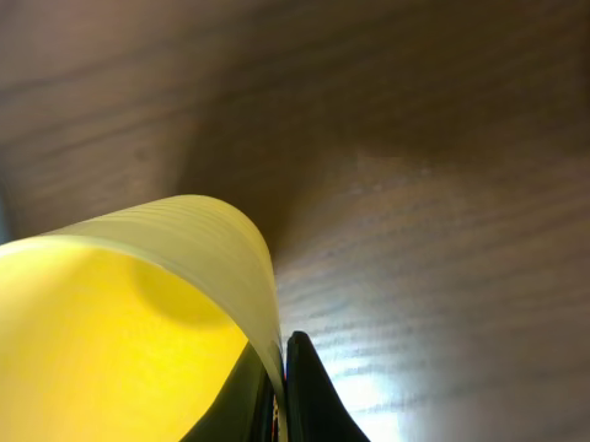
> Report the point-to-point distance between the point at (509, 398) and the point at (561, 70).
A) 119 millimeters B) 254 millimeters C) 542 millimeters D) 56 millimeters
A
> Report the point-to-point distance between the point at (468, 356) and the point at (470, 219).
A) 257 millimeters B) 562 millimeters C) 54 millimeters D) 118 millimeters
C
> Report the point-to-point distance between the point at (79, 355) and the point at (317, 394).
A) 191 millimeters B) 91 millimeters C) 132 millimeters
B
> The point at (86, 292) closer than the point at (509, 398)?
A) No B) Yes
B
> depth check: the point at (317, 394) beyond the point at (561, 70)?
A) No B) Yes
A
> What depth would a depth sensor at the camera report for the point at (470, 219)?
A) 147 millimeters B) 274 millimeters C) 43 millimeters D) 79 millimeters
A
